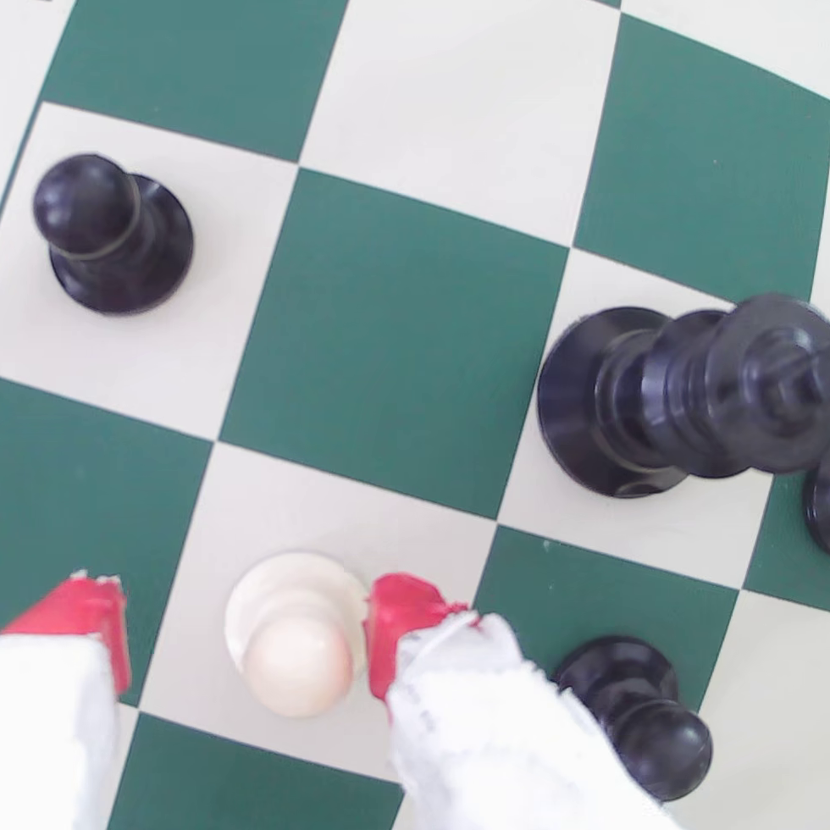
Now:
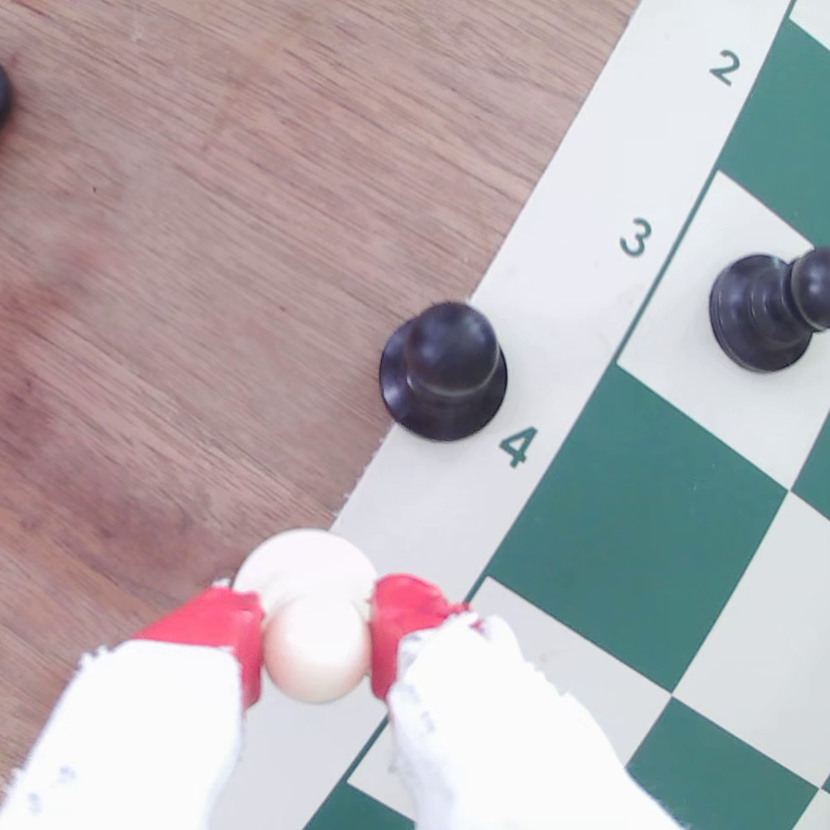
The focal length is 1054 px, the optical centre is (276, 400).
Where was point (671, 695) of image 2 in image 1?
[138, 711]
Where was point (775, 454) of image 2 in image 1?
[182, 405]
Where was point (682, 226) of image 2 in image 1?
[5, 183]
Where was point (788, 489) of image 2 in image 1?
[213, 440]
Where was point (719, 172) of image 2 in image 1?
[44, 103]
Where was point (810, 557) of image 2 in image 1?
[271, 507]
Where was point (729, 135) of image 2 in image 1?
[54, 57]
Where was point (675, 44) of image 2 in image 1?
out of view
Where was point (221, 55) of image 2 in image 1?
out of view
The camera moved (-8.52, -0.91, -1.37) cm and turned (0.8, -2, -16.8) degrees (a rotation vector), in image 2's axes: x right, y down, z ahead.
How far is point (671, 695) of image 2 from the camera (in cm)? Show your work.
In image 1: (138, 711)
Lens distortion: too large to triangulate
Depth by eye ≈ 14.5 cm
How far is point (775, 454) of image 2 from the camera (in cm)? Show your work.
In image 1: (182, 405)
Lens distortion: too large to triangulate
Depth by eye ≈ 14.7 cm
